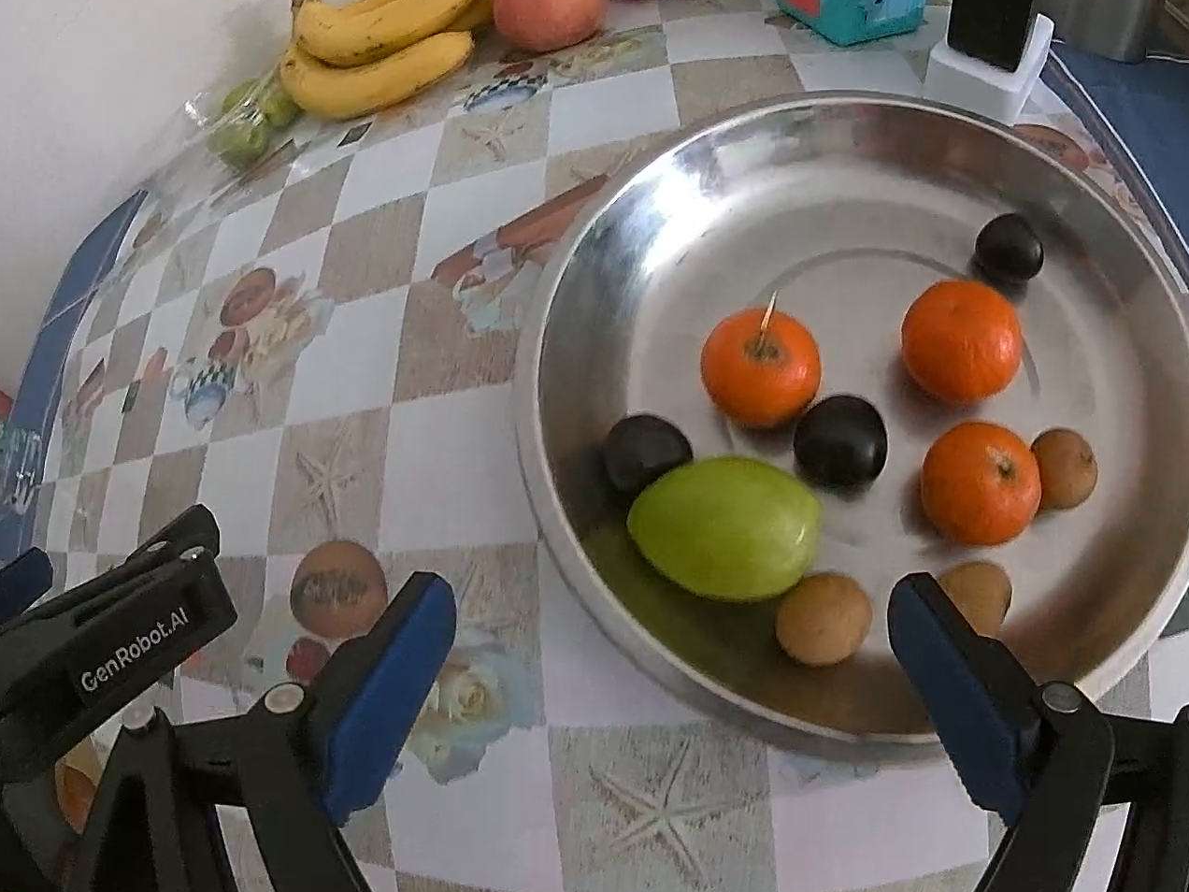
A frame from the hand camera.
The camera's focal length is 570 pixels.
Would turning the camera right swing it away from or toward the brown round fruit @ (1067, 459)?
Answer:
Toward
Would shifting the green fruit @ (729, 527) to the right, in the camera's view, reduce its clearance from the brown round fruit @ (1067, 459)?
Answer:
Yes
